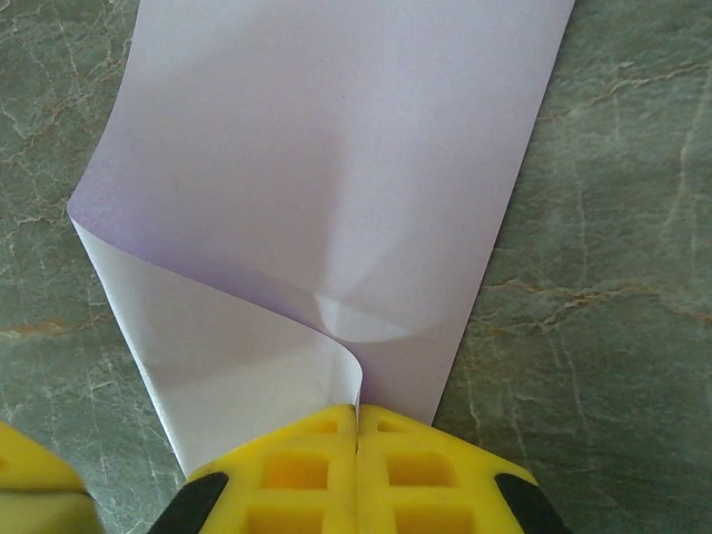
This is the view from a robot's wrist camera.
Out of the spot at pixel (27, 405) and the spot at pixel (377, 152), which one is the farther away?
The spot at pixel (27, 405).
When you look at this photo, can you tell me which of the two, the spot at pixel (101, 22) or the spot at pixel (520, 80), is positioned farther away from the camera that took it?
The spot at pixel (101, 22).
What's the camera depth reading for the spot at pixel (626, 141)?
7.1 cm.
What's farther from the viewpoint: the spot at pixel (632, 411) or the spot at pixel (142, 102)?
The spot at pixel (142, 102).
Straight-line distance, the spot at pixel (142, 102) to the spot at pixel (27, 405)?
10.0 cm.
